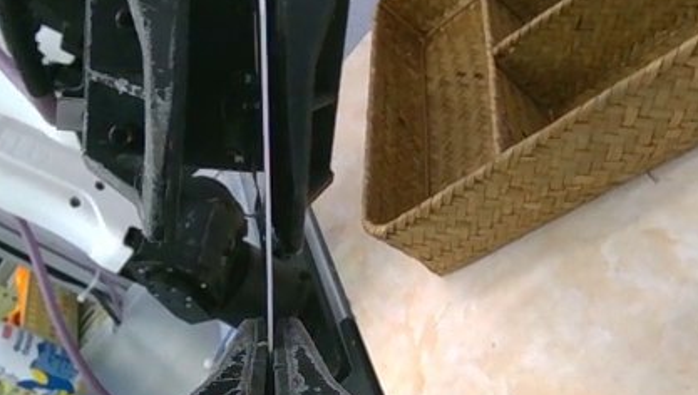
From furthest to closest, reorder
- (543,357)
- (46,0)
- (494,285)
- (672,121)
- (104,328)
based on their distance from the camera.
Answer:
(104,328) > (494,285) > (543,357) > (672,121) > (46,0)

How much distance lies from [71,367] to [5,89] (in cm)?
56.7

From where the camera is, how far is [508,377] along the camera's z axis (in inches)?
15.24

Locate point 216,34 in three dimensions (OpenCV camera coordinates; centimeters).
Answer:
(-3.6, -4.4, 19.4)

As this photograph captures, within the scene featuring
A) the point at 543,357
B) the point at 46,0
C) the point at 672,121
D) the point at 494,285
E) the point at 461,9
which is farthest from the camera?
the point at 461,9

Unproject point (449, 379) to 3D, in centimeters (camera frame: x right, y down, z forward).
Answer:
(5.7, 10.5, 41.7)

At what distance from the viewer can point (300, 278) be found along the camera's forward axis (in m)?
0.553

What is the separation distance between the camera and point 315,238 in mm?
607

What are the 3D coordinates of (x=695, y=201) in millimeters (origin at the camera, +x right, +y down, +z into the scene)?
(165, 3, 358)

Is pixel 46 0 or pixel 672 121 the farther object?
pixel 672 121

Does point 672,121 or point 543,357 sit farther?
point 543,357

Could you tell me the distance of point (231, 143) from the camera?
0.670 ft

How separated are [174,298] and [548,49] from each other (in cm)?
28.6

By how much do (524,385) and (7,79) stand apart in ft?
0.973

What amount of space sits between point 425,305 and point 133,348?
44.5 centimetres

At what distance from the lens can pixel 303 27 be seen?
15.8 centimetres

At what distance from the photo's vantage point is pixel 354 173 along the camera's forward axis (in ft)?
2.018

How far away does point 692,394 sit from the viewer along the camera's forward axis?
0.311m

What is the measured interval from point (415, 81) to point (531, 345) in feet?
0.836

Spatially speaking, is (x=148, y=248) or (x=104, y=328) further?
(x=104, y=328)

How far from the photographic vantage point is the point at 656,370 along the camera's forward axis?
0.327 meters

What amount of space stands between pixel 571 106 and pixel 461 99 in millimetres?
106

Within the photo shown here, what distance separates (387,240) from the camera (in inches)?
17.25
